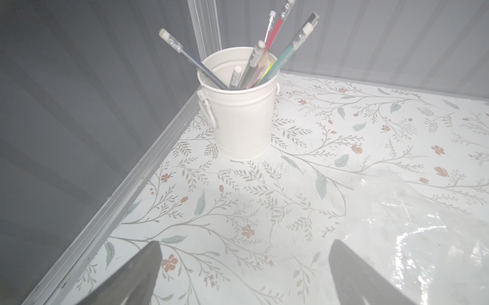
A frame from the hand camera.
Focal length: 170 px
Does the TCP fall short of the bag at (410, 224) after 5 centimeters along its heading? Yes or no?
Yes
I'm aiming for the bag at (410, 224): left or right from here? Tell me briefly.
With respect to the fingers, the bag at (410, 224) is located on the right.
